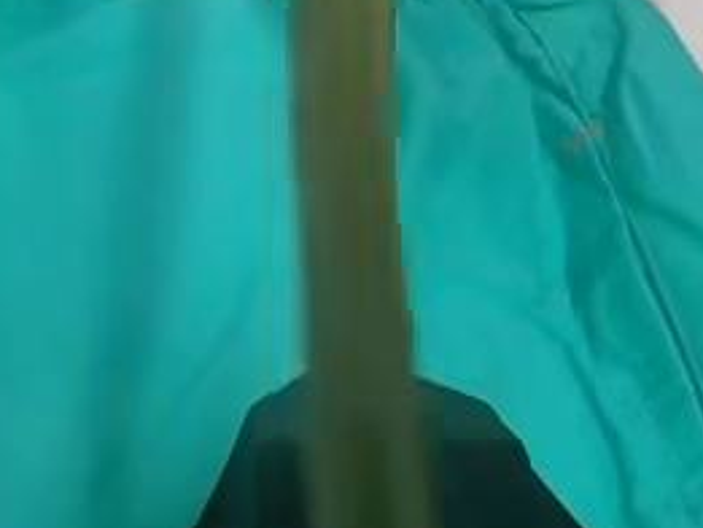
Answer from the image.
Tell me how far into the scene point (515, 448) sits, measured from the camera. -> 79 mm
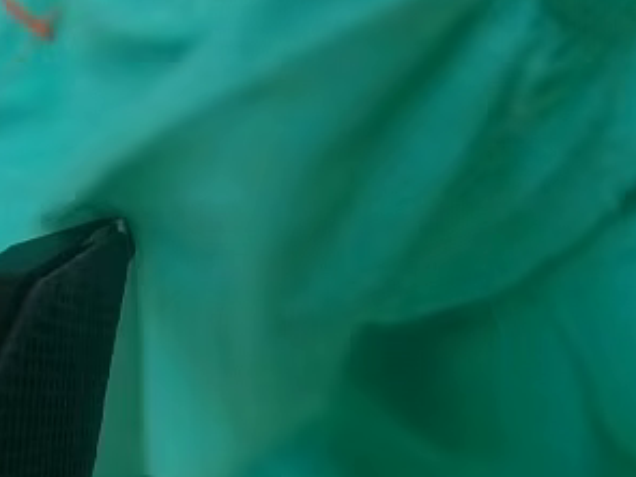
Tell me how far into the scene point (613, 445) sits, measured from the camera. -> 180 mm
